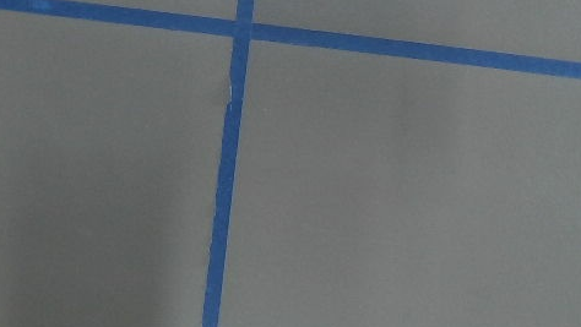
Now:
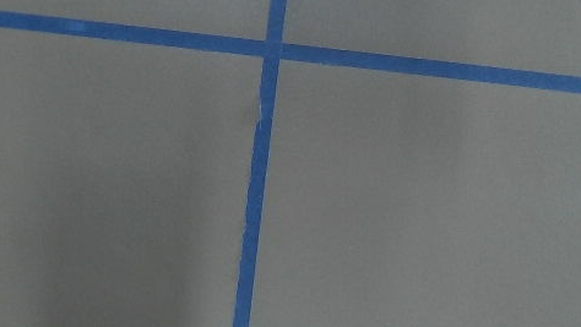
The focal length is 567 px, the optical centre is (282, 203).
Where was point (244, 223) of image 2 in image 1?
[214, 206]
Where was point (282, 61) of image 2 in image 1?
[252, 42]
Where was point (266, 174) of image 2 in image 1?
[237, 156]
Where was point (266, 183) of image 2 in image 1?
[237, 165]
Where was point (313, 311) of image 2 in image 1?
[284, 295]
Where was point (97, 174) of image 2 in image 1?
[63, 156]
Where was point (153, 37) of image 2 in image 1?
[120, 16]
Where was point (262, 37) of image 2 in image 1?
[232, 16]
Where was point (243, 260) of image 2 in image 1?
[213, 243]
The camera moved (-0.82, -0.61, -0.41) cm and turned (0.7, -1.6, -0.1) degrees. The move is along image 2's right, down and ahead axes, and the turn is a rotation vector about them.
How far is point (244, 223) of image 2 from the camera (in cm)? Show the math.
In image 1: (214, 206)
Lens distortion: small
Corrected for the turn = (214, 206) rotated by (-0.7, 1.6, 0.1) degrees = (230, 213)
Disparity in x = 230 - 244 = -14 px
Pixels from centre = 230 - 282 = -52 px
Depth = (focal length · move right - pixels from centre · move ahead) / disparity = (567 · (-0.82) - (-52) · (-0.41)) / (-14) = (-464.94 - 21.32) / (-14) = -486.26 / (-14) = 34.7 cm
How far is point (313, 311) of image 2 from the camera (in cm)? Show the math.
In image 1: (284, 295)
Lens distortion: small
Corrected for the turn = (284, 295) rotated by (-0.7, 1.6, 0.1) degrees = (300, 302)
Disparity in x = 300 - 313 = -13 px
Pixels from centre = 300 - 282 = 18 px
Depth = (focal length · move right - pixels from centre · move ahead) / disparity = (567 · (-0.82) - 18 · (-0.41)) / (-13) = (-464.94 - (-7.38)) / (-13) = -457.56 / (-13) = 35.2 cm
